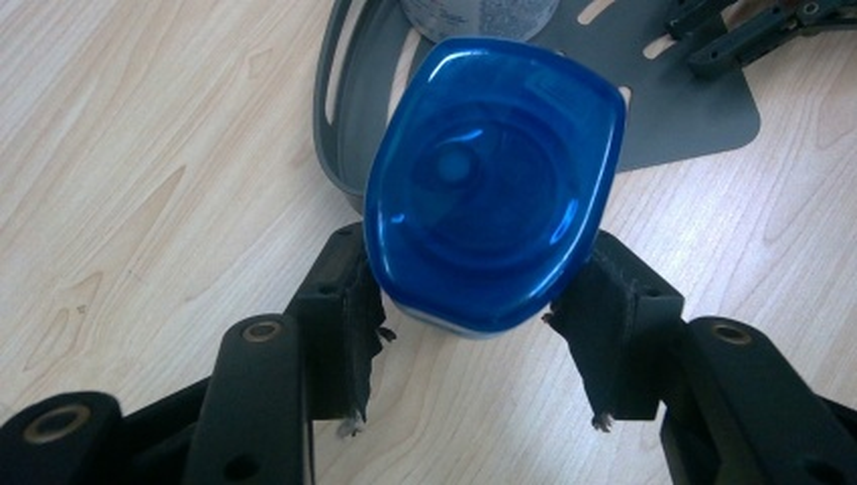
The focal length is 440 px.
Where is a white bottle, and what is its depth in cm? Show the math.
Position in the image: (504, 23)
Opposite edges: (411, 21), (546, 21)
Size in the image = 546 - 411 = 135 px
Real size ≈ 7.2 cm
Depth = focal length × real size / size in the image = 440 × 7.2 / 135 = 23.5 cm
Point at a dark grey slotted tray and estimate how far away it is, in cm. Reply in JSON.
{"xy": [692, 116], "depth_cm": 22.9}
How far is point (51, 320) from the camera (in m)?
0.233
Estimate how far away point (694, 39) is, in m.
0.237
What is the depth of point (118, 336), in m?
0.229
